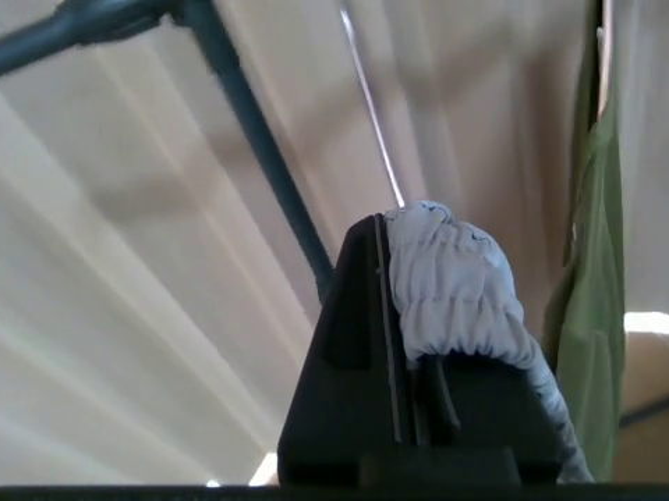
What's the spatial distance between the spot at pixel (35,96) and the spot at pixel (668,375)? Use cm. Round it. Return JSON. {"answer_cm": 123}
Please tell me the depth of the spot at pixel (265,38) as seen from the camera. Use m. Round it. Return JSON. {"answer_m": 0.46}
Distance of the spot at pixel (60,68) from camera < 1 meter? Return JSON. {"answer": true}
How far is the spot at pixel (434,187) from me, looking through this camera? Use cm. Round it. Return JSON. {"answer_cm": 67}
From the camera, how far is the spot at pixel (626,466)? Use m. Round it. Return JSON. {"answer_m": 0.89}
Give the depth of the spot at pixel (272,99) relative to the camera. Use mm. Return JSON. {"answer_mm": 506}
